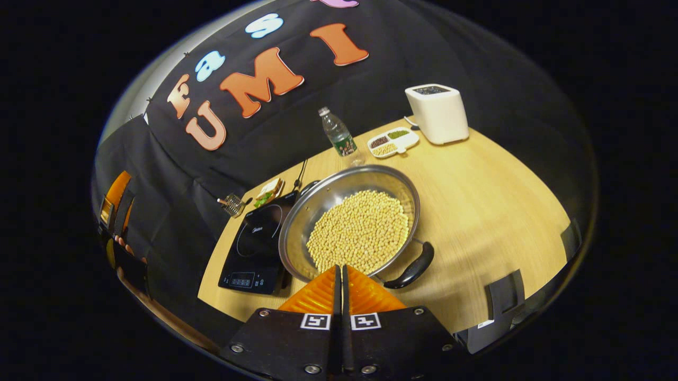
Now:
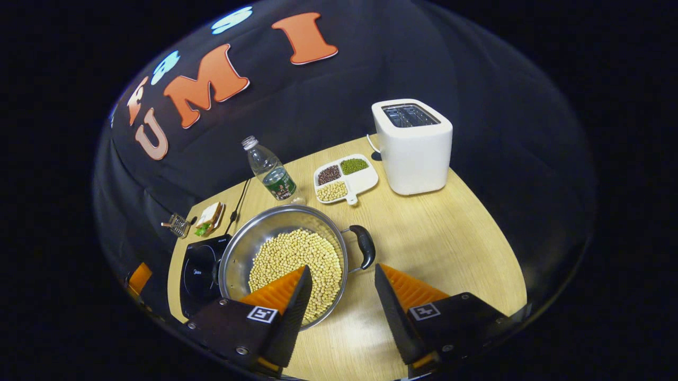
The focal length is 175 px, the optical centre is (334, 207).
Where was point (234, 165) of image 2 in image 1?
[293, 148]
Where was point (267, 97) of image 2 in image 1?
[319, 90]
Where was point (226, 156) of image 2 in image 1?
[286, 140]
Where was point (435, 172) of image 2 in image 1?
[459, 126]
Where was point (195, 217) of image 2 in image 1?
[250, 197]
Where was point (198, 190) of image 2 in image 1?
[251, 178]
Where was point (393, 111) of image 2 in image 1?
[421, 91]
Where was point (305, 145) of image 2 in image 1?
[355, 128]
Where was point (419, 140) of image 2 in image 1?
[442, 102]
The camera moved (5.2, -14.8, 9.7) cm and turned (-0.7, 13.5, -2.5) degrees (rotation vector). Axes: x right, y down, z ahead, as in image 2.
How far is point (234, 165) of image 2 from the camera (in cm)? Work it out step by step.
In image 1: (293, 148)
Lens distortion: too large to triangulate
Depth: about 62.8 cm
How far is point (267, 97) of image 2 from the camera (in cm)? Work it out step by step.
In image 1: (319, 90)
Lens distortion: too large to triangulate
Depth: about 43.9 cm
